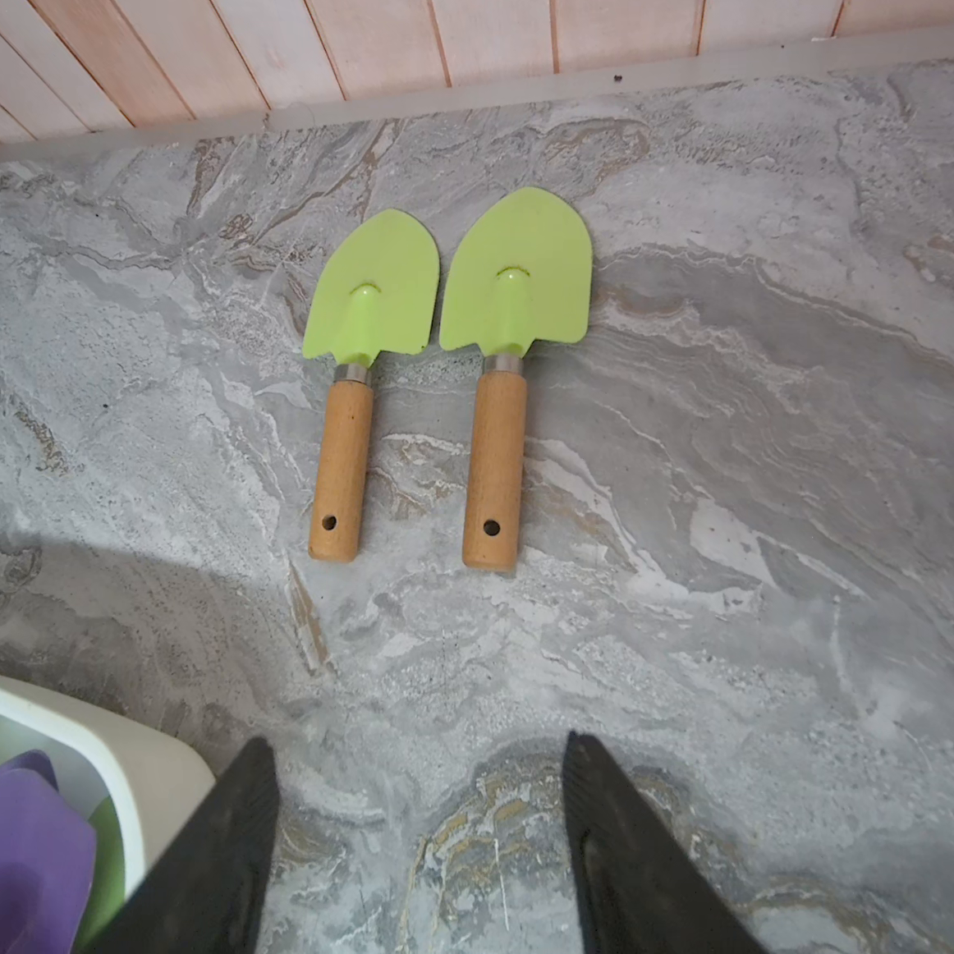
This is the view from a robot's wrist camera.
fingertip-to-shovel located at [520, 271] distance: 8.6 inches.
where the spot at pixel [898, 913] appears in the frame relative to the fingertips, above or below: Below.
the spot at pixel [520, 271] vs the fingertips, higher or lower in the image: Higher.
